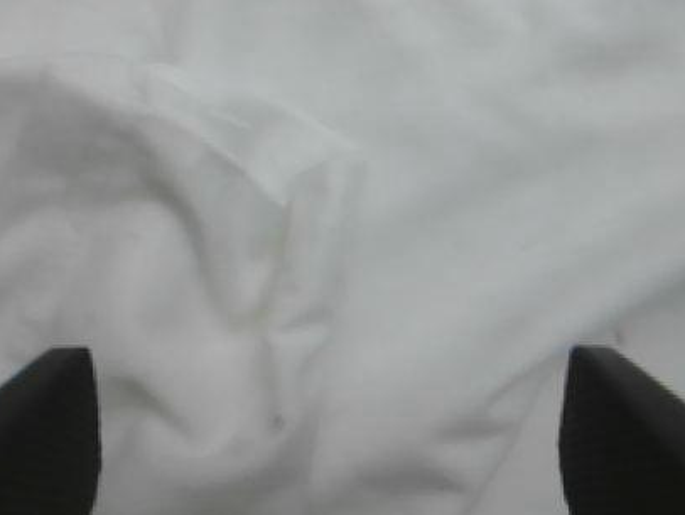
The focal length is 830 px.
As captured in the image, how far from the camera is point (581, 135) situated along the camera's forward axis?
214 millimetres

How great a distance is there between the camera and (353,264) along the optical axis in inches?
8.29

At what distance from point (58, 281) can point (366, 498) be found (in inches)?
3.71

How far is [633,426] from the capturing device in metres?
0.098

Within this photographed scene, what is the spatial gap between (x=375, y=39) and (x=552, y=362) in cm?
9.4

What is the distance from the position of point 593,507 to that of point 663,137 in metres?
0.132

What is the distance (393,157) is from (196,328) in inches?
2.52

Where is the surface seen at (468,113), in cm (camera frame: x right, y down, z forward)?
(3.2, -3.6, 20.9)

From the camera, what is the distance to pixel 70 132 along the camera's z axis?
18.2 centimetres

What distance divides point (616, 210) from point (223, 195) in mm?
102

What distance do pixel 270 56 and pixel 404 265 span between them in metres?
0.062

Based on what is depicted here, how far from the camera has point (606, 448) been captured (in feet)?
0.350

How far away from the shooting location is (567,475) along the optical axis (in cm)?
12.1

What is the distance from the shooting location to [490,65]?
0.685 ft

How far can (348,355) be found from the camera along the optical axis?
213mm

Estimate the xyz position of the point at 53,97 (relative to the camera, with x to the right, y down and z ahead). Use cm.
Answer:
(-6.3, -3.5, 18.0)

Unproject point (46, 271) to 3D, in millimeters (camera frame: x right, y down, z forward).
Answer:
(-68, 3, 193)

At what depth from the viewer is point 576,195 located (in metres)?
0.215
